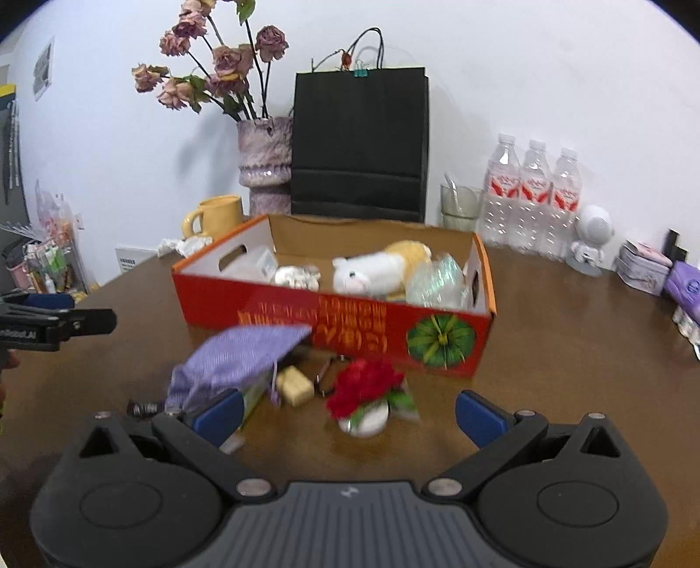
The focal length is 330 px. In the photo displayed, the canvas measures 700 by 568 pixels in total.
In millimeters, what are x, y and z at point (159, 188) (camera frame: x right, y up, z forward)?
(-632, 417, 882)

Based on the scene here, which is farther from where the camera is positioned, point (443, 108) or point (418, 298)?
point (443, 108)

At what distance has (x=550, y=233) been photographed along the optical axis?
0.54 meters

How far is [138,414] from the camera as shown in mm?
228

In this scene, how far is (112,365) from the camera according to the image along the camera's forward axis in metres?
0.29

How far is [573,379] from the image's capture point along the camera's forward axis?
277mm

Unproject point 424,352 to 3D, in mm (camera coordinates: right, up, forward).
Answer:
(64, -33, 280)

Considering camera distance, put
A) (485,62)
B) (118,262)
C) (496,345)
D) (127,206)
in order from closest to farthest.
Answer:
(496,345)
(485,62)
(127,206)
(118,262)

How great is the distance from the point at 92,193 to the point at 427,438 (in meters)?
1.59

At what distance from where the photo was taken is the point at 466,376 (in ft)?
0.93

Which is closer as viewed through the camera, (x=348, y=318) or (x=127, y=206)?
(x=348, y=318)

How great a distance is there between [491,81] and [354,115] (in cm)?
28.5

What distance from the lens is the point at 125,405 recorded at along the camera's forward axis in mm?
244

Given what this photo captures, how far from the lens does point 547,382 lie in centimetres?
27.6

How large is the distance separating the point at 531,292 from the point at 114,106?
1406 mm

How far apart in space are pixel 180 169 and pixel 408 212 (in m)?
0.72

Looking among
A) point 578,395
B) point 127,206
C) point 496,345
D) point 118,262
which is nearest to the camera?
point 578,395

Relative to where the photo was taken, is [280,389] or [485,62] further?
[485,62]

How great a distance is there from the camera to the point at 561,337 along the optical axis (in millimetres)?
338

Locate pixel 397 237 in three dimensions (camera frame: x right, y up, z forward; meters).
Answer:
(0.066, 0.113, 0.464)

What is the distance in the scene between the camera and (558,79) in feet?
1.33

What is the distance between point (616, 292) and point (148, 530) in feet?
2.19

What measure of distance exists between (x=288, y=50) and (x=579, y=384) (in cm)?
82.0
